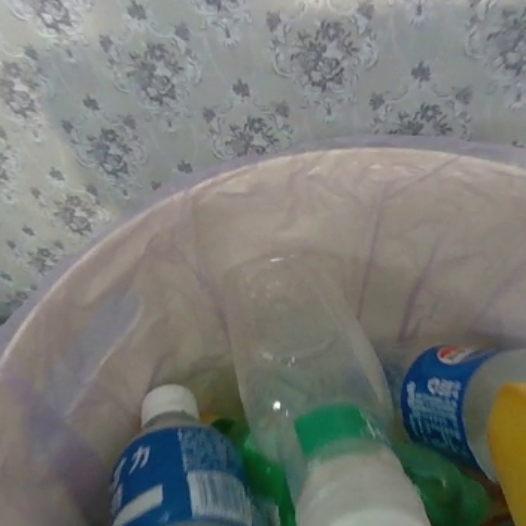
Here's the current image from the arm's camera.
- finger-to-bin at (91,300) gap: 6.8 inches
